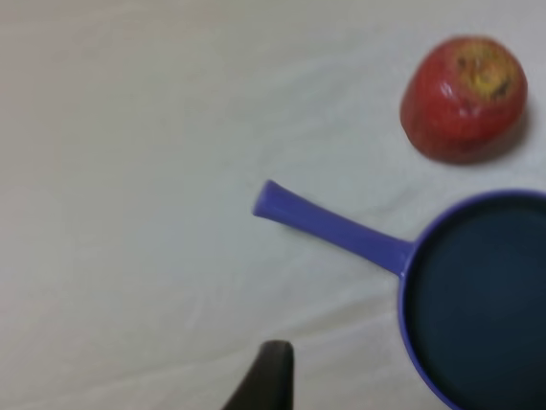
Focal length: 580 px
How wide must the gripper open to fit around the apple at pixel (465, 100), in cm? About 8.0 cm
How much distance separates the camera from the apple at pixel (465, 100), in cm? About 33.6 cm
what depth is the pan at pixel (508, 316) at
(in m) About 0.373 m
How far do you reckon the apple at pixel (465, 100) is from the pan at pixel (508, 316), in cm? About 14.2 cm
